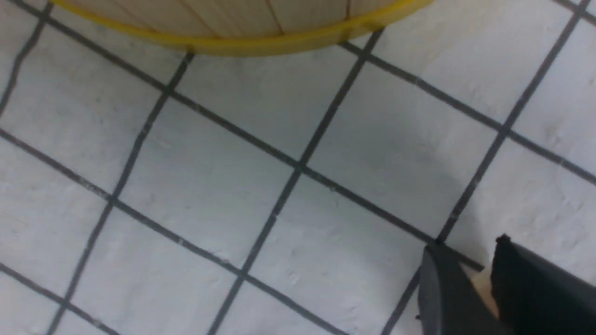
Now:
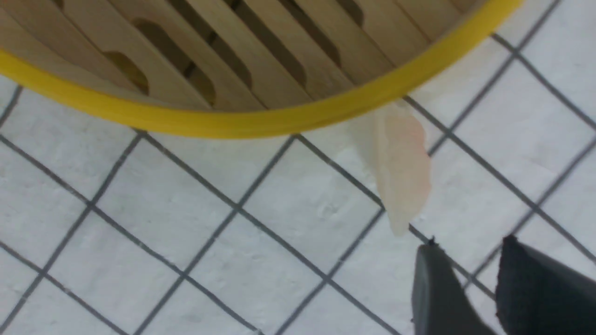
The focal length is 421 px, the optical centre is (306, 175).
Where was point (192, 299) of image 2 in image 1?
[258, 307]
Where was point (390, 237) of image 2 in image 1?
[525, 171]
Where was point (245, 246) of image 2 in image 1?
[319, 221]
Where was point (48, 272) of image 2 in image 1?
[71, 301]
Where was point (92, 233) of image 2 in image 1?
[119, 237]
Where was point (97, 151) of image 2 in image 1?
[113, 127]
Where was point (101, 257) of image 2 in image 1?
[133, 266]
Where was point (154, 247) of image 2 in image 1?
[199, 241]
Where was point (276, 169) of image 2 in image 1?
[343, 106]
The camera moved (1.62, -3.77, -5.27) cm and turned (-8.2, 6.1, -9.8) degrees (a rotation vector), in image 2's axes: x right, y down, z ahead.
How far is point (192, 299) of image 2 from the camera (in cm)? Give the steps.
Match in image 1: (258, 307)
Lens distortion: small
Without the rotation = (258, 307) rotated by (8.2, -6.1, 9.8) degrees = (198, 232)
Shift in y = 232 - 299 = -67 px
Pixels from centre = 232 - 175 = 57 px
Depth = (focal length × move down - pixels from centre × move ahead) / shift = (421 × (-3.77) - 57 × (-5.27)) / (-67) = (-1587.17 - (-300.39)) / (-67) = -1286.78 / (-67) = 19.2 cm
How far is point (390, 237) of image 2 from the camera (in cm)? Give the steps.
Match in image 1: (525, 171)
Lens distortion: small
Without the rotation = (525, 171) rotated by (8.2, -6.1, 9.8) degrees = (475, 144)
Shift in y = 144 - 237 = -93 px
Pixels from centre = 144 - 175 = -31 px
Depth = (focal length × move down - pixels from centre × move ahead) / shift = (421 × (-3.77) - (-31) × (-5.27)) / (-93) = (-1587.17 - 163.37) / (-93) = -1750.54 / (-93) = 18.8 cm
